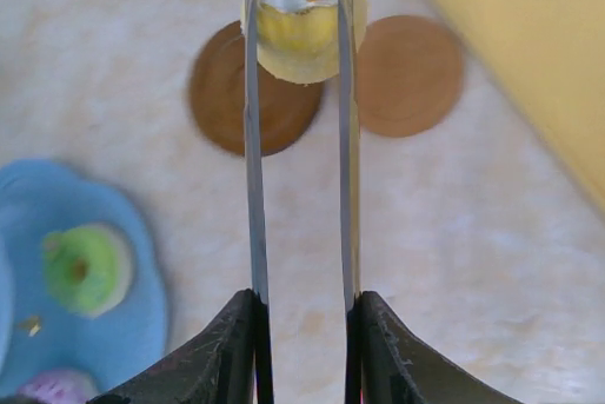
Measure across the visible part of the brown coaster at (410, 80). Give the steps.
True size ≈ 8.8 cm
Edges: (410, 15), (410, 134)
Size in the image = 134 - 15 = 119 px
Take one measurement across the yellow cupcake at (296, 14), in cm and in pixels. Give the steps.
True size ≈ 2.4 cm
Edges: (257, 15), (337, 14)
Size in the image = √((337 - 257)² + (15 - 14)²) = 80 px
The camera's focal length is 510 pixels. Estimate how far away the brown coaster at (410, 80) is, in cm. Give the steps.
Distance from the camera = focal length × true size / size in the image = 510 × 8.8 / 119 = 37.7 cm
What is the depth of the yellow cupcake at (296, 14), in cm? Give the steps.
Distance from the camera = focal length × true size / size in the image = 510 × 2.4 / 80 = 15.3 cm
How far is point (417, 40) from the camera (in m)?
0.361
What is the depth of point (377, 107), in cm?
36.2
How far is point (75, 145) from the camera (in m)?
0.428
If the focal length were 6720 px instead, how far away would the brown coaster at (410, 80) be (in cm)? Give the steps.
Distance from the camera = focal length × true size / size in the image = 6720 × 8.8 / 119 = 496.9 cm
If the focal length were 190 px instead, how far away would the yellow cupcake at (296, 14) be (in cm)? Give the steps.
Distance from the camera = focal length × true size / size in the image = 190 × 2.4 / 80 = 5.7 cm
